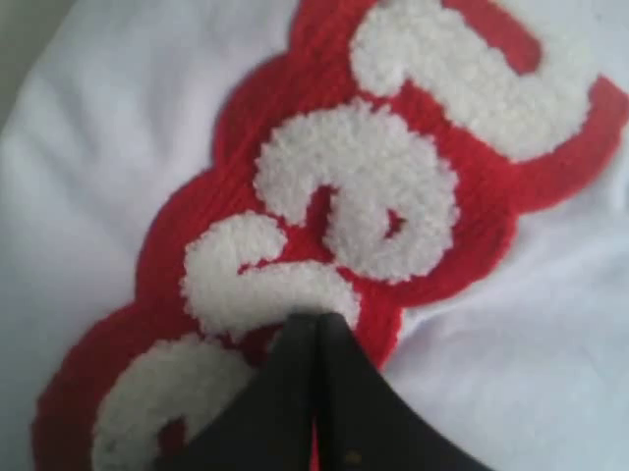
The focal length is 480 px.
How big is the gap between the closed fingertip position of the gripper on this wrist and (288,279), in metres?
0.018

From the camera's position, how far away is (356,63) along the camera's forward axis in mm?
110

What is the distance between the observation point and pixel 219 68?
0.362 feet

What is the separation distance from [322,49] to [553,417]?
0.108 meters

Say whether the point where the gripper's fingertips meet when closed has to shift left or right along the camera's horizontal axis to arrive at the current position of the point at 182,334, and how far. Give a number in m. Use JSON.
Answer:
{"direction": "left", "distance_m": 0.031}

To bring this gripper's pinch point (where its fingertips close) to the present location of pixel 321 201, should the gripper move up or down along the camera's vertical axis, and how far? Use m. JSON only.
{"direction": "up", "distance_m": 0.036}

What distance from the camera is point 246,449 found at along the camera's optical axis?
64 millimetres

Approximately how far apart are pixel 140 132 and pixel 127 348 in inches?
2.02

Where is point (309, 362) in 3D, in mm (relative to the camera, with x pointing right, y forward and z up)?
(-1, 93, -28)

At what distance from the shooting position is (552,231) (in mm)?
117

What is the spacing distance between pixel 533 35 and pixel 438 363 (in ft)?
0.267

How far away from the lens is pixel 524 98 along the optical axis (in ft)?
0.368

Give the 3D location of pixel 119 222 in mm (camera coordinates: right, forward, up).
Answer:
(-45, 112, -1)

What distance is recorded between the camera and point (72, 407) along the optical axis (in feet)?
0.385

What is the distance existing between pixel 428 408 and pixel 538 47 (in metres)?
0.090

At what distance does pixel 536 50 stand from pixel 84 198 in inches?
4.26

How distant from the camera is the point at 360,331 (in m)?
0.119

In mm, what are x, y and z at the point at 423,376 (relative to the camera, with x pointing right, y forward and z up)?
(28, 122, -40)

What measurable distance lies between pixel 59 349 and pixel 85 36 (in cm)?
7.2

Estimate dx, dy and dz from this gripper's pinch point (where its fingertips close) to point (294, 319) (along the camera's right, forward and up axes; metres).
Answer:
(-0.004, -0.009, 0.008)

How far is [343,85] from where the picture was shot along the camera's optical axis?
0.364 feet

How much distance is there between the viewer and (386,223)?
11.4cm
